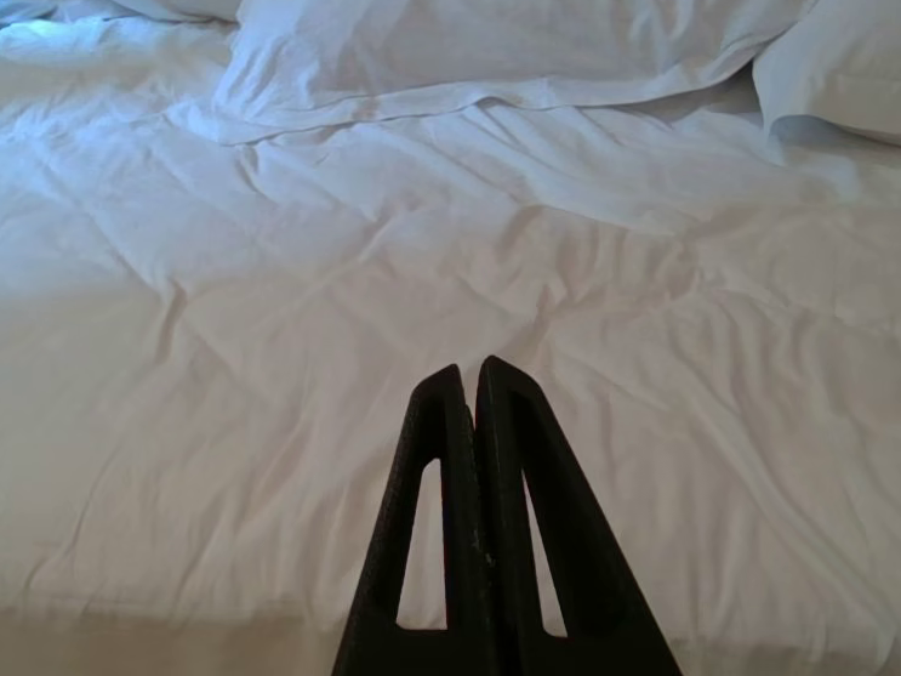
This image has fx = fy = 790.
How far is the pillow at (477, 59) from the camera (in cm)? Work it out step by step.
Physical size ≈ 62.1 cm
Edge pixels: (232, 59), (748, 59)
Size in the image = 748 - 232 = 516 px
Distance from the camera = focal length * physical size / size in the image = 790 * 62.1 / 516 = 95.1 cm
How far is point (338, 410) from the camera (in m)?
0.58
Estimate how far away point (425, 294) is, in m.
0.68
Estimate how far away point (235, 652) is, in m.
0.51
